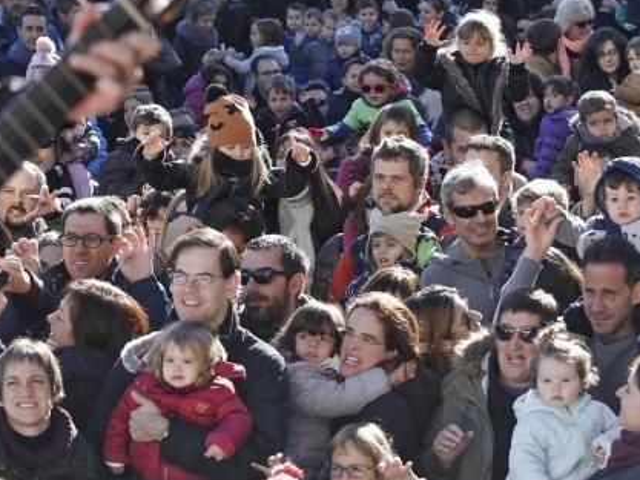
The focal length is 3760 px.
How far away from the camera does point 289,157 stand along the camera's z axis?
1616 centimetres

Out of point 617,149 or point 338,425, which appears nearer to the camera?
point 338,425

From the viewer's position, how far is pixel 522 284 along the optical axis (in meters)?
12.6

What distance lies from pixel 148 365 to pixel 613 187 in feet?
8.56

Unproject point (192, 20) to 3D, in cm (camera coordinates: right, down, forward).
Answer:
(-88, -151, 2583)

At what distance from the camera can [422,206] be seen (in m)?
15.2

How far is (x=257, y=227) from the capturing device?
15.5m

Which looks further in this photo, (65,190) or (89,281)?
(65,190)

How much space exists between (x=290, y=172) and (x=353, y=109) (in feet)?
10.9

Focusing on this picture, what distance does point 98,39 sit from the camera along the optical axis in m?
4.93

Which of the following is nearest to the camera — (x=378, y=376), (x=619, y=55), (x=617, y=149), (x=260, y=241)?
(x=378, y=376)

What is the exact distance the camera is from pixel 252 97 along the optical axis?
22.8 metres

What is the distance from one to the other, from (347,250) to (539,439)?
4461 millimetres

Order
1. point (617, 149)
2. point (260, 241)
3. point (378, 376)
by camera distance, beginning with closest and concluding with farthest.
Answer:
1. point (378, 376)
2. point (260, 241)
3. point (617, 149)

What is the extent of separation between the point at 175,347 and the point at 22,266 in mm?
1836

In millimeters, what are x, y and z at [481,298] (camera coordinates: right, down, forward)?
(578, 209, 13528)

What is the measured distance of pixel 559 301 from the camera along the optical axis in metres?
12.7

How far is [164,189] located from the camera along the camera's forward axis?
16.4 m

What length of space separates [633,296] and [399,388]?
110cm

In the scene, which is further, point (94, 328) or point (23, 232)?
point (23, 232)

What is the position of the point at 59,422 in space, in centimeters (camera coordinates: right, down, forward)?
(-81, 57, 1166)

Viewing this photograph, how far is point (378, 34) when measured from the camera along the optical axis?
83.3ft

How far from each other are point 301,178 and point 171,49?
25.2ft
